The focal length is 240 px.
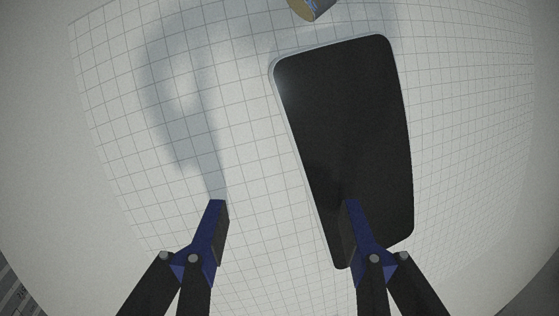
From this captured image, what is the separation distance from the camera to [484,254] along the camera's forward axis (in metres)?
0.24

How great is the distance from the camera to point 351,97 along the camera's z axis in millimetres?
125

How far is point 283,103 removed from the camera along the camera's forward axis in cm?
12.0

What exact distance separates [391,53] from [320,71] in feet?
0.15

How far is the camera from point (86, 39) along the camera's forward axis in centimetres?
9.6

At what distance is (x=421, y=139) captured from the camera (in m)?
0.15

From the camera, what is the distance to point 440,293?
0.779 feet

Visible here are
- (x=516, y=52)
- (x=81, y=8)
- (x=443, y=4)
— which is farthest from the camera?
(x=516, y=52)

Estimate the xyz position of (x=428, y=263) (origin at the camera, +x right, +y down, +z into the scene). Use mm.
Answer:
(156, 110, 202)

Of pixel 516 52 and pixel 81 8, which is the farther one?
pixel 516 52

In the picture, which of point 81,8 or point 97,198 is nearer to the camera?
point 81,8

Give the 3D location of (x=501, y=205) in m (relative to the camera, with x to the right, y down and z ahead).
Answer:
(0.278, 0.060, 0.206)

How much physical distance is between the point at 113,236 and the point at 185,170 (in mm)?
82

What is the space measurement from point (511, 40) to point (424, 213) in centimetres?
20.1

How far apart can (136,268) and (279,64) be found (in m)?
0.18

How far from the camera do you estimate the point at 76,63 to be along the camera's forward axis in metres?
0.10

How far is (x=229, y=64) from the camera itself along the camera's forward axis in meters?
0.12
